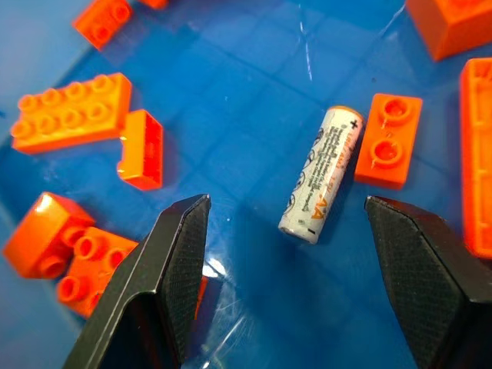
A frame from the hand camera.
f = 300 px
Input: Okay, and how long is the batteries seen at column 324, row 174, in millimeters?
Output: 52 mm or so.
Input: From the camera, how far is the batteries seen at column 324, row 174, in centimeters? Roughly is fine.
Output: Looks like 11 cm.
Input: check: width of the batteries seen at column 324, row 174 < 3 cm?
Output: yep
